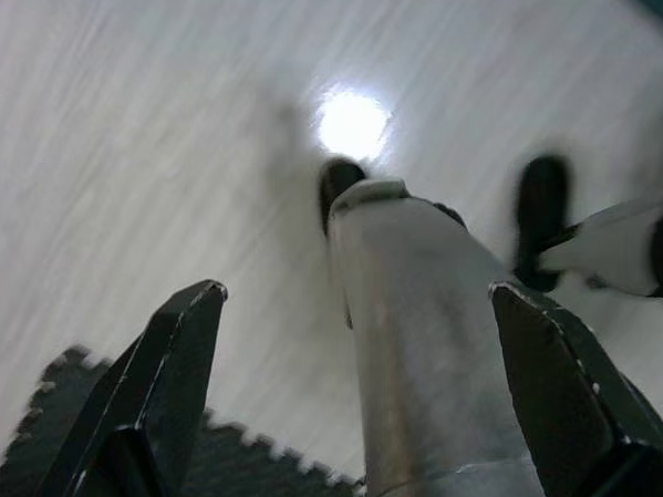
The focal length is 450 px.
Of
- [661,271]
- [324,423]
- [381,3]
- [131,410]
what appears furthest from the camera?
[324,423]

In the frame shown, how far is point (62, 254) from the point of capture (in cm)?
63.3

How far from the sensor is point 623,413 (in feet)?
0.225

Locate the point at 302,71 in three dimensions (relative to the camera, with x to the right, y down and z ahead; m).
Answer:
(-0.037, -0.226, 0.572)

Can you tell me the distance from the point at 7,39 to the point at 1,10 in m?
0.034

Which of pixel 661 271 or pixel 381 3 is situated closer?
pixel 661 271

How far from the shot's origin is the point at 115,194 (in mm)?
616

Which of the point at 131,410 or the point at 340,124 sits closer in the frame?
the point at 131,410

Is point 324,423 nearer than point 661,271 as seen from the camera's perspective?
No

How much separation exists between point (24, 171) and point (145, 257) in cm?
20.1

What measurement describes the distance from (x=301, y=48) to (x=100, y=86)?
276mm

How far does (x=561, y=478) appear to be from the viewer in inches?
3.13

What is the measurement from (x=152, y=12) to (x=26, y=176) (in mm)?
282

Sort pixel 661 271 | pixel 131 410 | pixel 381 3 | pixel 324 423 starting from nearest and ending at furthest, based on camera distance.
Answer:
pixel 131 410 → pixel 661 271 → pixel 381 3 → pixel 324 423

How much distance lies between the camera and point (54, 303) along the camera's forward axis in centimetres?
65.4

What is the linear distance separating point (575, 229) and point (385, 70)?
30.8cm

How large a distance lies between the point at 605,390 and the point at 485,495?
0.042m

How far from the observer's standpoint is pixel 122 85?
0.596m

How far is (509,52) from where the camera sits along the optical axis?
570mm

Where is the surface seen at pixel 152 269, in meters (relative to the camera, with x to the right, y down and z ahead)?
(-0.254, 0.030, 0.633)

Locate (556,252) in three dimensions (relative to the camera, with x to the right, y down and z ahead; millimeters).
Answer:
(292, 6, 583)

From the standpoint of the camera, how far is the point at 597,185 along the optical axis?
1.957 feet

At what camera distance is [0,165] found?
62.0 centimetres
